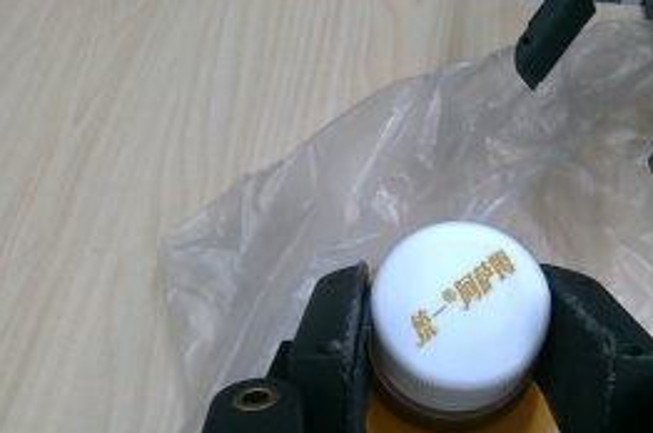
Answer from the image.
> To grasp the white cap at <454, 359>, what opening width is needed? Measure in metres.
0.029 metres
